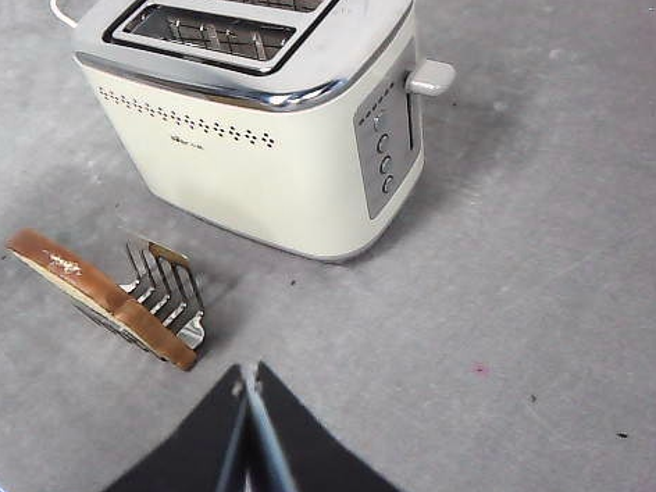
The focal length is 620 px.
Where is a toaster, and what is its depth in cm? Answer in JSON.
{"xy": [257, 79], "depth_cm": 38.6}
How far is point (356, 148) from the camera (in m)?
0.412
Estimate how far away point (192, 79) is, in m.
0.406
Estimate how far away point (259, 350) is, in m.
0.481
